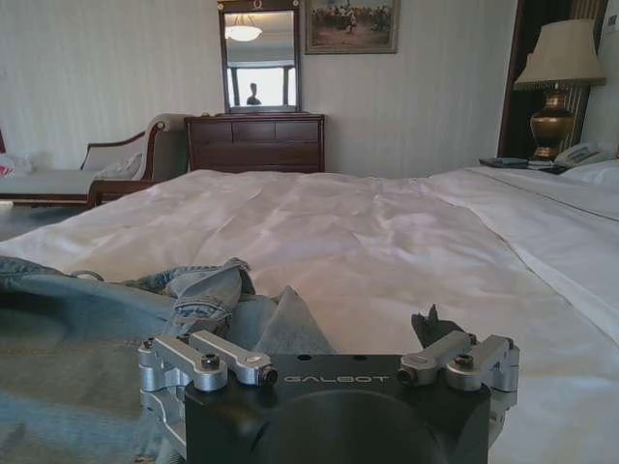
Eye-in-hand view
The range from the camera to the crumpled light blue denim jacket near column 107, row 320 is 0.49 meters.
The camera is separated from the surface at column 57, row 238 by 0.80 meters.
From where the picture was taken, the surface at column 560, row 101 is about 2.11 meters away.
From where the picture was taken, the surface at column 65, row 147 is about 3.73 meters away.
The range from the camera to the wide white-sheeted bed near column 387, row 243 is 0.78 meters.
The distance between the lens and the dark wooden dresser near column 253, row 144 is 3.15 meters.
